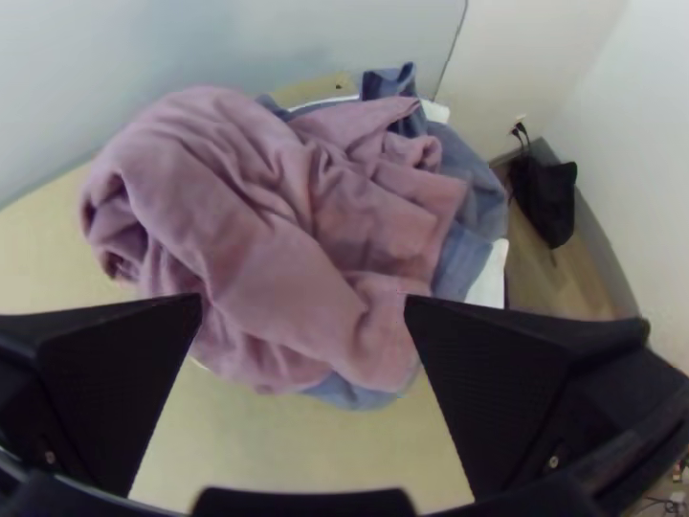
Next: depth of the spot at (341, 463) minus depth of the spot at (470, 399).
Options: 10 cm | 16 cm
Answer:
16 cm
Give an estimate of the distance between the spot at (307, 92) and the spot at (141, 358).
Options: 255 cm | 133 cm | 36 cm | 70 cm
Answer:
36 cm
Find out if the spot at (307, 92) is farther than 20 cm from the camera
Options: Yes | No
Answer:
Yes
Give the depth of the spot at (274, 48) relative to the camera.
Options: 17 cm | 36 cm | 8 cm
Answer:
36 cm
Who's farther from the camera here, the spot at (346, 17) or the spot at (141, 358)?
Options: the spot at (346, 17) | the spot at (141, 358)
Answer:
the spot at (346, 17)
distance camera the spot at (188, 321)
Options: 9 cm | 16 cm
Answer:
9 cm
